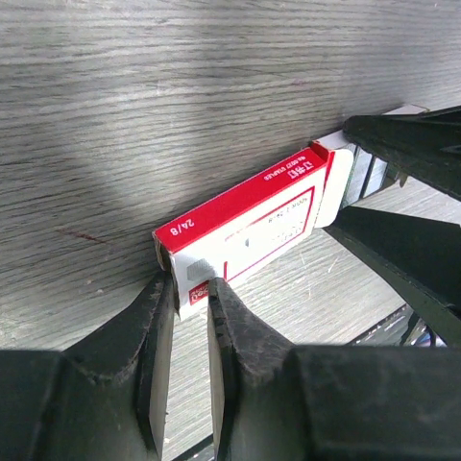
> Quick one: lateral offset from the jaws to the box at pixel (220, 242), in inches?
right 0.4 inches
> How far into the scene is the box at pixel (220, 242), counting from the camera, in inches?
5.5 inches
